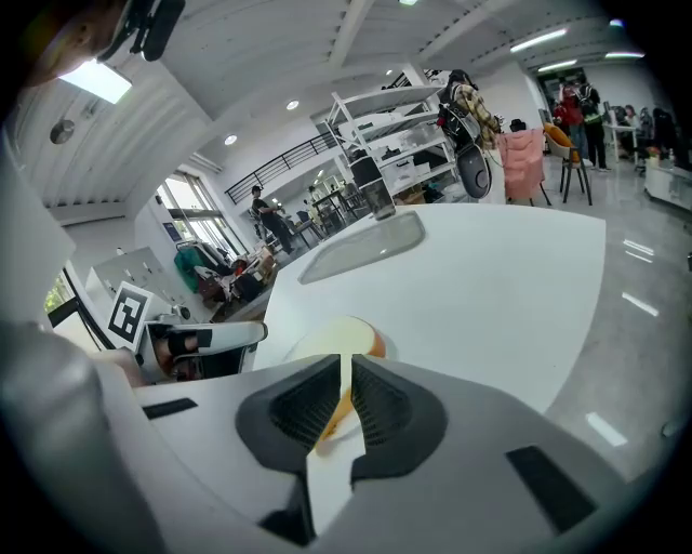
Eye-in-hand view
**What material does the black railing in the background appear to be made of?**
Metal

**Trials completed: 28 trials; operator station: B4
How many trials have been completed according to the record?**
According to the record, 28 trials have been completed.

**Estimate depth: the spot seen at (343, 337). In m, please. Leave out the unit.**
0.171

**What distance is point (333, 333) from the camera at? In m, please. Leave out the unit.**
0.183

**What's the z-distance of point (454, 332) from the camera? In m, please. Leave out the unit.**
0.141

**Which has the larger distance to the camera, point (241, 299) or point (320, 401)?**
point (241, 299)

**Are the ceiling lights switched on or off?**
Switched on

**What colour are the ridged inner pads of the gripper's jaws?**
The ridged pads of the gripper's jaws are black.

